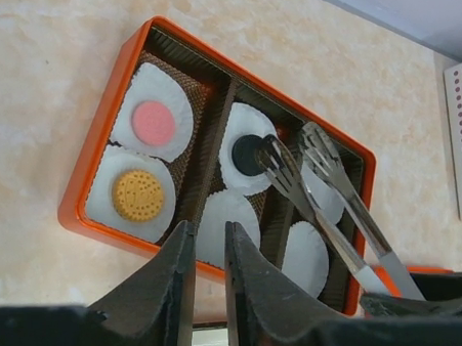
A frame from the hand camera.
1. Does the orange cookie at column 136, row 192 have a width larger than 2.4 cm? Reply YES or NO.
YES
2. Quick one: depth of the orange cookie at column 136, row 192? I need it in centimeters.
40.4
